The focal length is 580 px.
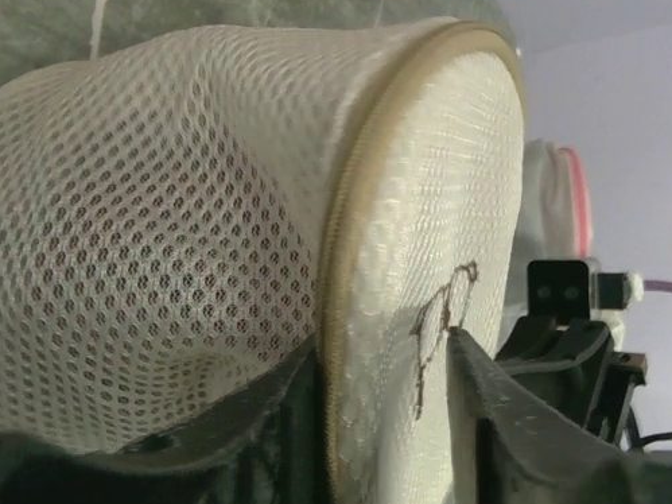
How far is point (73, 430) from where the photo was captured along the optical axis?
0.172 metres

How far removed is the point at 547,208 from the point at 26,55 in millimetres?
337

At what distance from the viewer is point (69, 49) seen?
24.2 centimetres

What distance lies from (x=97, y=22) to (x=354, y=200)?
0.613 feet

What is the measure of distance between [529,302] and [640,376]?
85 mm

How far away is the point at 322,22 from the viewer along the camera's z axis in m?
0.391

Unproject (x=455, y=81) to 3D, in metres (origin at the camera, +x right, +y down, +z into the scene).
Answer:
(0.031, -0.044, 0.149)

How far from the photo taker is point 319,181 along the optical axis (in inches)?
5.01

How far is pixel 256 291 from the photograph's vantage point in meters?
0.142

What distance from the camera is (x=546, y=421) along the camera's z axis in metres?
0.083

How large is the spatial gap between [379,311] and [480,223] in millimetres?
73

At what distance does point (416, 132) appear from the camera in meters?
0.132

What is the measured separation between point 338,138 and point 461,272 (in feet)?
0.223

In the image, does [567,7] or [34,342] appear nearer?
[34,342]

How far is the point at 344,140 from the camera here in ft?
0.405

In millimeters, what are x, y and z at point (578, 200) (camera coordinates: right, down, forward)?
(182, -39, 418)

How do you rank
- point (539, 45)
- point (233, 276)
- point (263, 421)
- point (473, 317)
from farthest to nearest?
point (539, 45) → point (473, 317) → point (233, 276) → point (263, 421)

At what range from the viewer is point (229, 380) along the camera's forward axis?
0.153m

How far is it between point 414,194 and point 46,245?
98 millimetres

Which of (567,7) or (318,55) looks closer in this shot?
(318,55)

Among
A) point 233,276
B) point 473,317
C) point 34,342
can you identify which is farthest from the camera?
point 473,317

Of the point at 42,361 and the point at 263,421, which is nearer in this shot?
the point at 263,421

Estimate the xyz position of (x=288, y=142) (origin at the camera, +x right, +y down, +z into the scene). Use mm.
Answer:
(-10, -25, 134)
